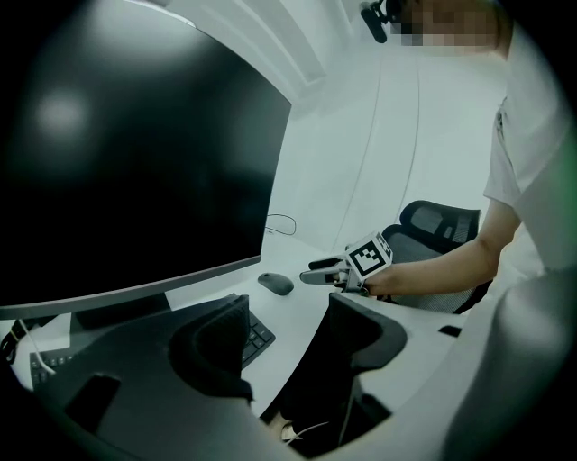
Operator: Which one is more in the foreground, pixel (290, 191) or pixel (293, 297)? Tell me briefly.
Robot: Pixel (293, 297), I think.
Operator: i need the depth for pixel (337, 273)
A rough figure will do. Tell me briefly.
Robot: Its depth is about 27 centimetres.
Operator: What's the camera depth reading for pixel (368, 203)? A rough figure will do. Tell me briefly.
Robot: Somewhere near 79 centimetres.
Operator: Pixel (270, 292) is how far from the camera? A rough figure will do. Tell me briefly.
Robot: 37 centimetres.
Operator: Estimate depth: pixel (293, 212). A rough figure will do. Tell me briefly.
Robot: Close to 103 centimetres.
